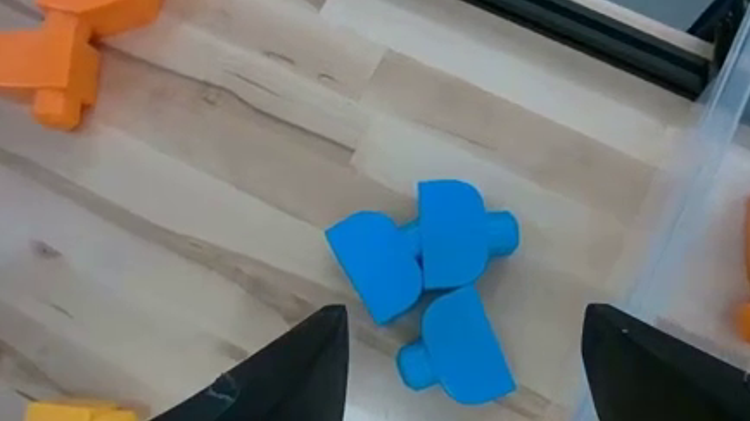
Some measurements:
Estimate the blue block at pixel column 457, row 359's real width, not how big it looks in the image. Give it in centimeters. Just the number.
5.8
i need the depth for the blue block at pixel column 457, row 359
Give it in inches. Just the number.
12.4
